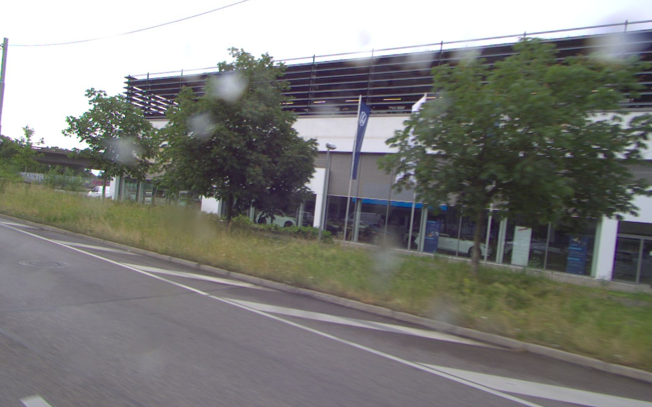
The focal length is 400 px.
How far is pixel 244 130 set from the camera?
15693mm

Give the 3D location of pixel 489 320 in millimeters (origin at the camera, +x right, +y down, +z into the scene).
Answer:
(2863, 1973, 7114)

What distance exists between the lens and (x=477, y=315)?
7135 mm

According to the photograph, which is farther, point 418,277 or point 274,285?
point 418,277

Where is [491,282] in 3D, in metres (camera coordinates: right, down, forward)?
(4.15, 1.93, 10.27)

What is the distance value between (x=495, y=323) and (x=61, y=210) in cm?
1572

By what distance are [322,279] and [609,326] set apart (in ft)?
17.6

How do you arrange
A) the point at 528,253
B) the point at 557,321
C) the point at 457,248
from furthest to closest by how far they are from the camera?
1. the point at 457,248
2. the point at 528,253
3. the point at 557,321

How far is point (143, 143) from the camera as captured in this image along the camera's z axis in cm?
2178

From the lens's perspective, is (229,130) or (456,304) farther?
(229,130)

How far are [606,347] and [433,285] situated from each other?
2989 millimetres

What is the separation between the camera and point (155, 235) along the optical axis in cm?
1212

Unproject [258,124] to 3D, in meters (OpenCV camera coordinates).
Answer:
(-2.69, -2.99, 16.03)

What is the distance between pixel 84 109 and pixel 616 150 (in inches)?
928

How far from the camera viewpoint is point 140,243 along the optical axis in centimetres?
1133

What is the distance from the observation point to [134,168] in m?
21.1

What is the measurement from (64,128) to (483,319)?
23006 millimetres

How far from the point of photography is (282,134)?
16491 millimetres

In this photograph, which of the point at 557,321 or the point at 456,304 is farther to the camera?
the point at 456,304

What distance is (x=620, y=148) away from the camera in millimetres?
9060

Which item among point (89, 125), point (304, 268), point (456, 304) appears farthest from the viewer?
point (89, 125)

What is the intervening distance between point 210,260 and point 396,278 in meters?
4.58

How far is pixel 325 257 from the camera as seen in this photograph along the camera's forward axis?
442 inches
